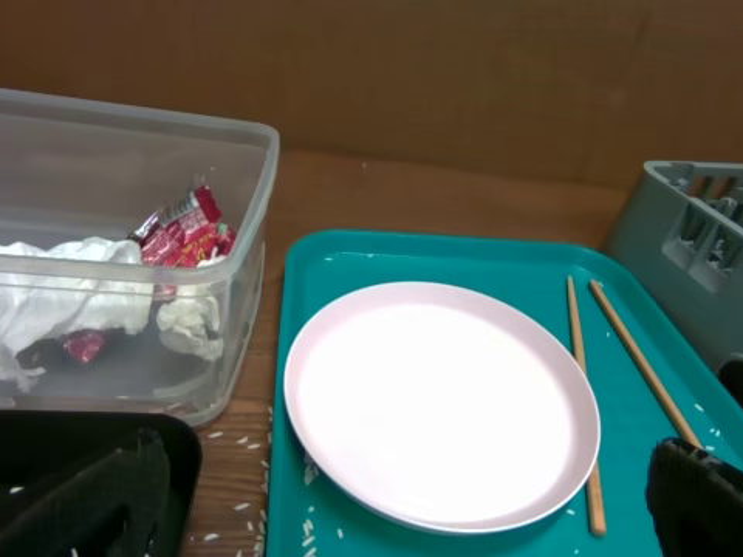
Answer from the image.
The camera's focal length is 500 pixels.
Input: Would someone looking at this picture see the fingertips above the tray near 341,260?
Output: No.
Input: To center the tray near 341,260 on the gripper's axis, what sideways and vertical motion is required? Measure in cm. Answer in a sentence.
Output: To line the gripper up with the tray near 341,260 in its own frame, it should move 5.7 centimetres to the left and 9.7 centimetres down.
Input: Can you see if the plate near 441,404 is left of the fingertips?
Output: No.
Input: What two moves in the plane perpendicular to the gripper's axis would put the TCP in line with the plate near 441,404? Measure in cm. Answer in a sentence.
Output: Aligning the claw with the plate near 441,404 in the gripper's own frame takes 1.9 centimetres to the right and 13.2 centimetres down.
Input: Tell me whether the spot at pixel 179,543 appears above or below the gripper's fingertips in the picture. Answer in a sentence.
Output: In the picture, the spot at pixel 179,543 is below the gripper's fingertips.
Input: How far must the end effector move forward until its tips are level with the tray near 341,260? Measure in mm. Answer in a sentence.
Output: Measured along the approach axis, the fingertips are short of the tray near 341,260 by 310 millimetres.
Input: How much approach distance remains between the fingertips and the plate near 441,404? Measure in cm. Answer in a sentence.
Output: Moving straight along its axis, the tool tip reaches the level of the plate near 441,404 after 17.2 centimetres.
